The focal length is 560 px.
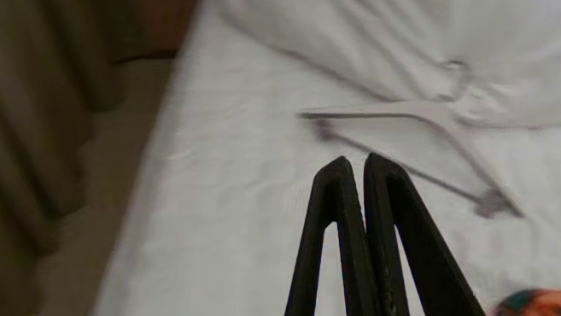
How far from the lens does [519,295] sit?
758 millimetres

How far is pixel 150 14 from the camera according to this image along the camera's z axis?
2144 millimetres

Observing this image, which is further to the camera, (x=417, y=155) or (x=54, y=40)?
(x=54, y=40)

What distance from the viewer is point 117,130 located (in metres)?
2.159

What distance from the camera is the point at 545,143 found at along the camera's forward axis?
3.347 feet

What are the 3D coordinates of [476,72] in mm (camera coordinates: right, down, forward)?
(367, -160, 1030)

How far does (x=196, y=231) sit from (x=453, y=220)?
0.428 metres

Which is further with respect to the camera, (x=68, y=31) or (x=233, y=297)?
(x=68, y=31)

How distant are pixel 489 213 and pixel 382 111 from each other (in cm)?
27.9

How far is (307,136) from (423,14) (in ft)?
1.013

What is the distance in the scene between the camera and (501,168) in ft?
3.221

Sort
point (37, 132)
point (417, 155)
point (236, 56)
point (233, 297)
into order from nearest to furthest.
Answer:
point (233, 297) → point (417, 155) → point (236, 56) → point (37, 132)

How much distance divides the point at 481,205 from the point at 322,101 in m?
0.386

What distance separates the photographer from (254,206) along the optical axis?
95.5 centimetres

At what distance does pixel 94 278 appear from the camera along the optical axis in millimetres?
1655

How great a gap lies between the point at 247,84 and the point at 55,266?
0.937m

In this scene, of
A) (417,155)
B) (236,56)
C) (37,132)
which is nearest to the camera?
(417,155)

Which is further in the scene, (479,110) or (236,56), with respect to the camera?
(236,56)

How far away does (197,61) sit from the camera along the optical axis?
1265mm

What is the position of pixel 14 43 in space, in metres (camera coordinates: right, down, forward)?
(-0.721, -0.307, 1.571)

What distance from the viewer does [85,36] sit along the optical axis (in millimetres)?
1856

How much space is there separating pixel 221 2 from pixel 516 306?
93.8 centimetres

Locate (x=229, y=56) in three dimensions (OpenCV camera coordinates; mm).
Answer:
(-111, -223, 1262)
